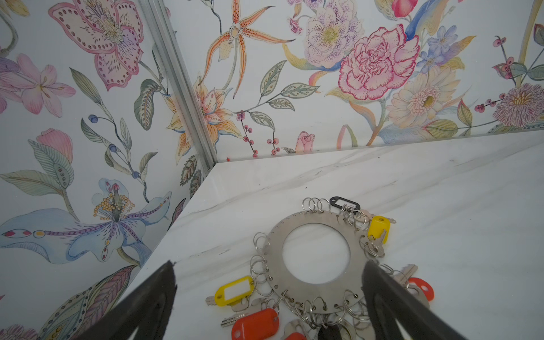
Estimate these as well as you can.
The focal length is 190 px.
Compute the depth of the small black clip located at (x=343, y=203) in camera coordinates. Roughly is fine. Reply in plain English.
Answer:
The depth is 31 cm.
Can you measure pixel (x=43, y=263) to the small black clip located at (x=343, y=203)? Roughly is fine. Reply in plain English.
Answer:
I'd say 40 cm.
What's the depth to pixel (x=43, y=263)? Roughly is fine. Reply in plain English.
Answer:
22 cm from the camera.
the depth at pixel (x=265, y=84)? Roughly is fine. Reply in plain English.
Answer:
46 cm, roughly.
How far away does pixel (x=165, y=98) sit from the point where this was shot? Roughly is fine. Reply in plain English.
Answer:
Its depth is about 44 cm.
